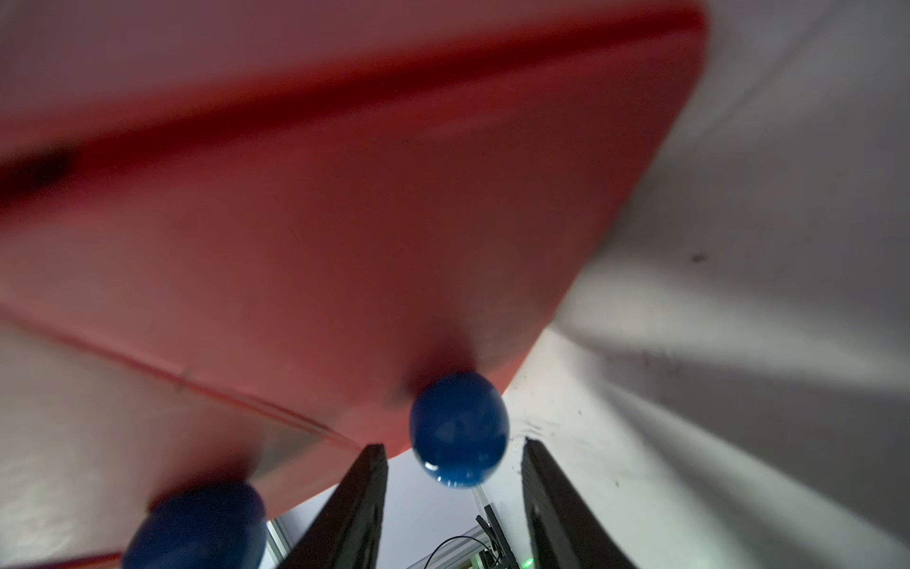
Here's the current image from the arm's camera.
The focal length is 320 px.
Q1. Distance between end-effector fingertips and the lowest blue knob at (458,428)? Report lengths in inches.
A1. 0.6 in

